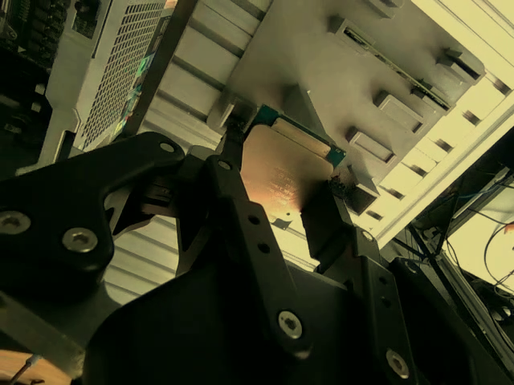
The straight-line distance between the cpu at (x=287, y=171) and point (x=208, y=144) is 24cm.
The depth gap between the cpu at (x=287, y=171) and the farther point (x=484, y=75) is 15cm.
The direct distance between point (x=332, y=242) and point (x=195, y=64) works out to 26cm.
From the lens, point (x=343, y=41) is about 31cm away.
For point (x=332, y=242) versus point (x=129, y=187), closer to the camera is point (x=129, y=187).
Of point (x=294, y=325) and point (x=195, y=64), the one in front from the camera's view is point (x=294, y=325).
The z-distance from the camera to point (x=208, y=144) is 37cm.
